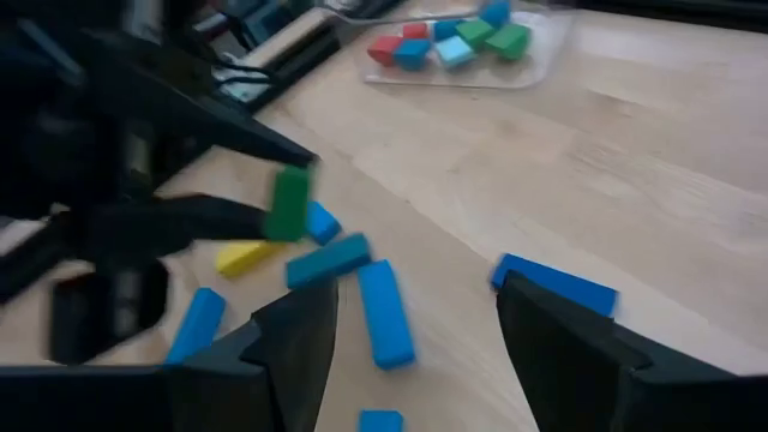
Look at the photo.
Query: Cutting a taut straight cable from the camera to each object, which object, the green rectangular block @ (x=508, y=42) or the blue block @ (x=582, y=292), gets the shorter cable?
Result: the blue block
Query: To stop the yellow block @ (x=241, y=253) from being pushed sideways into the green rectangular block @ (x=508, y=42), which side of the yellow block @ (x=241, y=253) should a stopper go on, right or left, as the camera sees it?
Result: right
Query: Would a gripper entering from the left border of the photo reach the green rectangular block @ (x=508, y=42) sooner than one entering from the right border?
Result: no
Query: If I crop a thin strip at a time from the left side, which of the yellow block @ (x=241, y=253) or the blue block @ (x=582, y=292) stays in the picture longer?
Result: the blue block
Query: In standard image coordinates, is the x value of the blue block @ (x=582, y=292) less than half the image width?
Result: no
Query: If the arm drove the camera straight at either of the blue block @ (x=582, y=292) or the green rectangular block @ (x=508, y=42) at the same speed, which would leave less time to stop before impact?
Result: the blue block
